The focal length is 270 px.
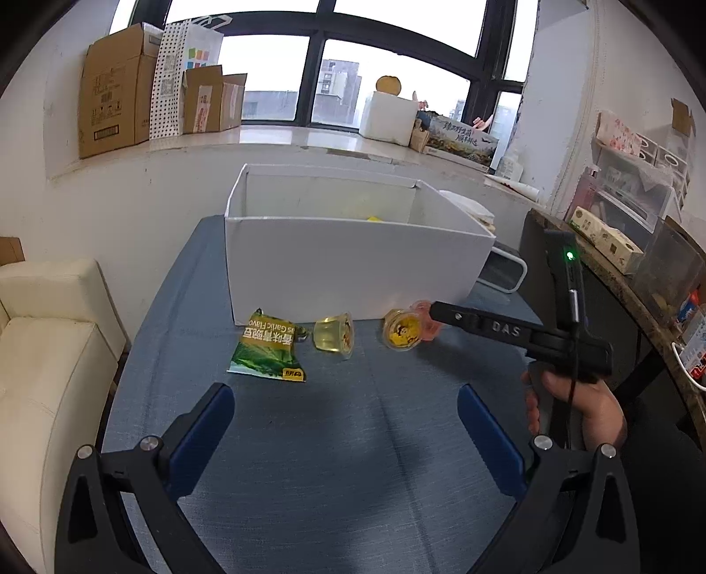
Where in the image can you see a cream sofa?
(40, 353)

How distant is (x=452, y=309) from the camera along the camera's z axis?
0.232 metres

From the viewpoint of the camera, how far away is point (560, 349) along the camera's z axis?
147mm

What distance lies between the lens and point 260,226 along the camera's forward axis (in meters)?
0.201

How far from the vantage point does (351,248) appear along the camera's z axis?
23.7cm

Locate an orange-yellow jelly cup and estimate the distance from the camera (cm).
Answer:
[400,330], 27.4 cm

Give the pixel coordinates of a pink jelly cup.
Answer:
(426, 311)

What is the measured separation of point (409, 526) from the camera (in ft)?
0.480

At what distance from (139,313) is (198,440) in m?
0.804

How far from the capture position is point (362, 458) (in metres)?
0.188

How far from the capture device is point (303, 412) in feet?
0.690

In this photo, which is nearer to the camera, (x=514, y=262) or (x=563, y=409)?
(x=563, y=409)

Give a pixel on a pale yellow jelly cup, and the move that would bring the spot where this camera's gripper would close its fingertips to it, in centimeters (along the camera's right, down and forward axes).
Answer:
[334, 334], offset (-1.2, -0.8, 12.0)

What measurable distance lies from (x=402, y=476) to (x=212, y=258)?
0.351 m

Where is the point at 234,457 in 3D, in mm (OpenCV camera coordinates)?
(-84, 114, 168)

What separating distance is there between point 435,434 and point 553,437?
109 millimetres

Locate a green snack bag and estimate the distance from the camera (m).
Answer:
(268,349), 0.228 m

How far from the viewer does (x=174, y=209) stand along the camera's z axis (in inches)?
19.00

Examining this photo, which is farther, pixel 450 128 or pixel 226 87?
pixel 450 128

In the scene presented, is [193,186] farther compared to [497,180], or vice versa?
[497,180]

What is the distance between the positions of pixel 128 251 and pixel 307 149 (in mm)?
506

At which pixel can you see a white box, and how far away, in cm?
[353, 260], 24.7 cm

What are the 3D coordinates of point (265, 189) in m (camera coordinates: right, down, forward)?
(-0.122, -0.172, 0.365)
